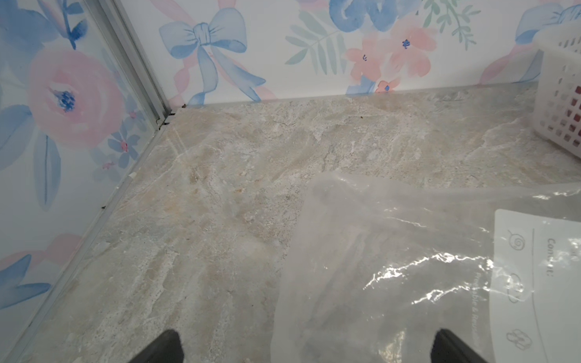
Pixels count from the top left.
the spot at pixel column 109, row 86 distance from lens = 424 mm
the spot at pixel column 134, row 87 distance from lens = 468 mm
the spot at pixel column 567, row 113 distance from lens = 269 mm
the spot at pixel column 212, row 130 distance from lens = 421 mm
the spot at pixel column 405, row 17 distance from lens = 397 mm
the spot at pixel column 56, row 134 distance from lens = 345 mm
